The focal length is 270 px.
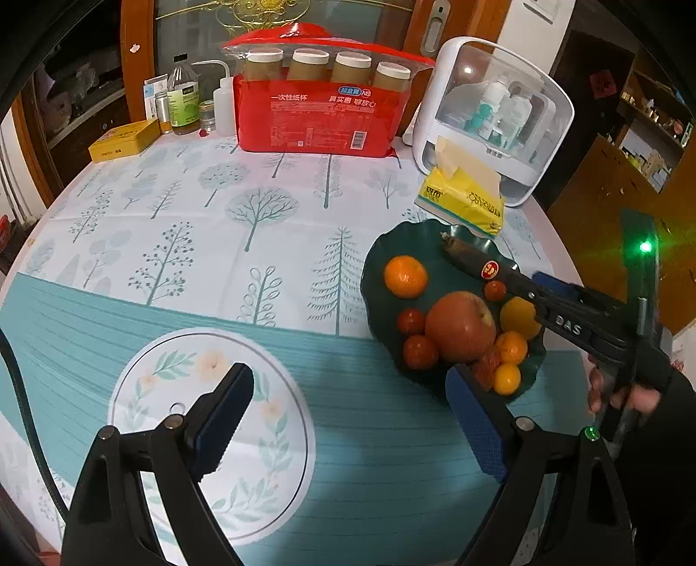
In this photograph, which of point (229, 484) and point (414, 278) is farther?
point (414, 278)

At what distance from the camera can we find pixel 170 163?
368mm

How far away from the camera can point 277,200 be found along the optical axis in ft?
1.123

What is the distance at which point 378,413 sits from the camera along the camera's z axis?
21.6 centimetres

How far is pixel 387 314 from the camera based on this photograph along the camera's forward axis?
0.256 m

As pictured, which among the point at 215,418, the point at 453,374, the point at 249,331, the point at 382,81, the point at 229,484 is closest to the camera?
the point at 215,418

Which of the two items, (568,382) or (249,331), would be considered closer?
(249,331)

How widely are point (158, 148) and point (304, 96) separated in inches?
13.54

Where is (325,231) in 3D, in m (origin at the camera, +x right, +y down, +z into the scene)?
(-0.026, -0.078, 0.322)

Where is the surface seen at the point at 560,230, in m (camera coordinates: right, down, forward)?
(1.637, -0.499, 1.521)

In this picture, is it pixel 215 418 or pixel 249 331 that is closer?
pixel 215 418

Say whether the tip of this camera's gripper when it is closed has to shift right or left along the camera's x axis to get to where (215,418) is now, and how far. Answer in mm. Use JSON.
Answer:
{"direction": "left", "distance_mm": 43}

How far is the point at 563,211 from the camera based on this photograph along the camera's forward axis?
147.6 cm

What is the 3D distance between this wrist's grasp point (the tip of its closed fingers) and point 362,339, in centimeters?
12.3

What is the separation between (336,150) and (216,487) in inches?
19.62

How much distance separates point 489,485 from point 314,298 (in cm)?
26.5

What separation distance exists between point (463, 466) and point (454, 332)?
0.130 m

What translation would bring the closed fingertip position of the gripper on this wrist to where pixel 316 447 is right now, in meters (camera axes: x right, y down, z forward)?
(-0.024, 0.089, 0.062)

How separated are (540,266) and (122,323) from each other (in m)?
0.602

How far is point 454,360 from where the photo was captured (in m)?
0.222

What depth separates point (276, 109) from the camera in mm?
332

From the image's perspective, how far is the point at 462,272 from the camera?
1.025 ft

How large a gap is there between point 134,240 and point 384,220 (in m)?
0.345

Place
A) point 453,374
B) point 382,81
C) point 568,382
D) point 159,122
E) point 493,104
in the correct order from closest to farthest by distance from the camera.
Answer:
point 453,374
point 568,382
point 382,81
point 493,104
point 159,122

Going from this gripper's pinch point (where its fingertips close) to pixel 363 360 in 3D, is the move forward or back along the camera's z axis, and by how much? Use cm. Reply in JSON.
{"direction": "forward", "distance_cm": 11.1}

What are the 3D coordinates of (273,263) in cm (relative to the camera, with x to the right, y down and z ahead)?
(-8.0, -3.5, 28.4)

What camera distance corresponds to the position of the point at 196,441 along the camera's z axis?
0.063m
